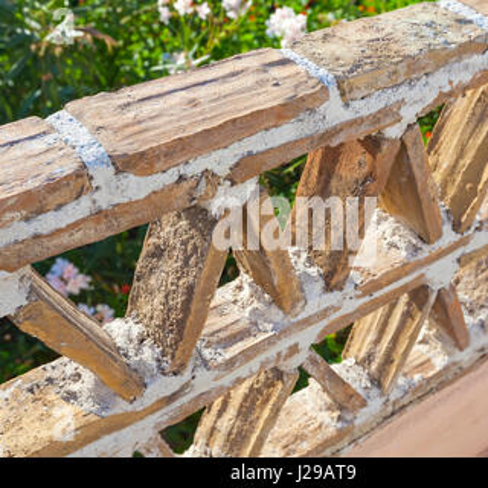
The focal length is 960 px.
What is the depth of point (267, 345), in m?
1.019
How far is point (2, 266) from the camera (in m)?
0.787
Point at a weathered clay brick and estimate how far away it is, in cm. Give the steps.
Pixel: (197, 110)
Opposite edges: (90, 131), (319, 83)
Size in pixels = sqrt((319 - 90)^2 + (131 - 83)^2) = 234 px
Actual size ≈ 20.4 cm
Distance from the camera = focal length * actual size / size in pixels = 960 * 20.4 / 234 = 83.7 cm
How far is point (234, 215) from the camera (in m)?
0.877
